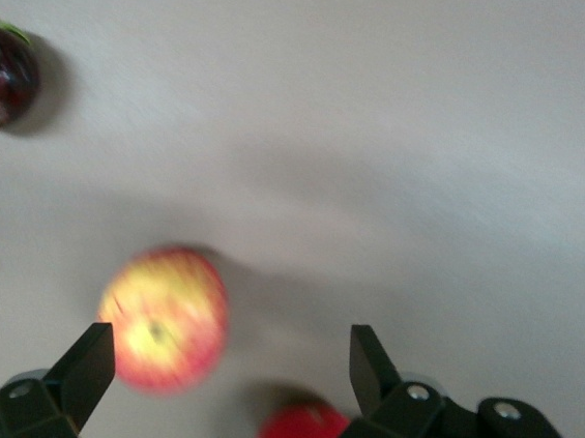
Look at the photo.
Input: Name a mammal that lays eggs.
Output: The platypus is a mammal that lays eggs.
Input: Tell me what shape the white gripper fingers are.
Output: The fingers are black, and angular.
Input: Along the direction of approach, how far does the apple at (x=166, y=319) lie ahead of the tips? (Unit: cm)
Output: 4.0
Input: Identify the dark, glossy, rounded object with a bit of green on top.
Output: It looks like an eggplant, possibly a toy one, though only part of it is in view.
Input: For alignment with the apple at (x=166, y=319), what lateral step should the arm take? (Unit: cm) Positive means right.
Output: -3.6
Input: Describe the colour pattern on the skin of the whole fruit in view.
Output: Mottled red and yellow
